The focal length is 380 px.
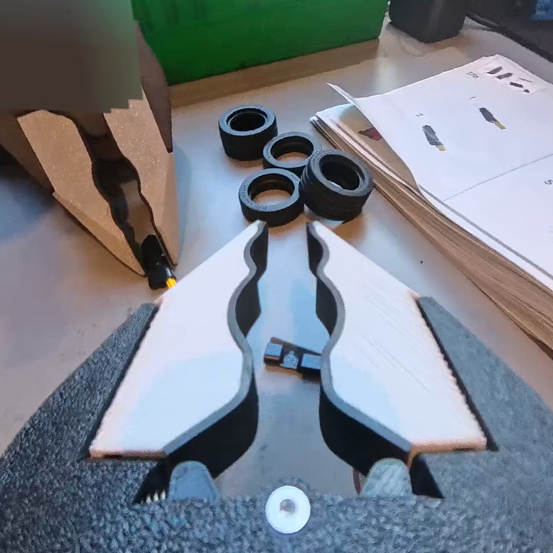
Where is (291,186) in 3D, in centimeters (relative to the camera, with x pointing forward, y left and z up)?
(25.6, -1.1, 6.2)

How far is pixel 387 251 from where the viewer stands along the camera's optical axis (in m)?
0.226

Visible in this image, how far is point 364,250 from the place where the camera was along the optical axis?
228 mm

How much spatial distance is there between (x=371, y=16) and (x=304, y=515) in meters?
0.435

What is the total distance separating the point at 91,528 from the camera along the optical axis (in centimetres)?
5.5

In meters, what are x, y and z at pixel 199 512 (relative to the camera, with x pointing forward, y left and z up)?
(0.053, 0.010, -0.031)

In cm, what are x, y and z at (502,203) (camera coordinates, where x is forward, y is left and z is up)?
(20.4, -12.6, 4.1)

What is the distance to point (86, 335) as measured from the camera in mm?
213

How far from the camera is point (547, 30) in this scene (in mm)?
325

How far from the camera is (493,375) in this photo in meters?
0.076

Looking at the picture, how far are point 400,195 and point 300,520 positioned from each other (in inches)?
8.62

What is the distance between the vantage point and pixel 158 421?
0.069 meters

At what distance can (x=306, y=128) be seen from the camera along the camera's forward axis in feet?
1.007

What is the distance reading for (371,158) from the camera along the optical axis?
25.0 centimetres
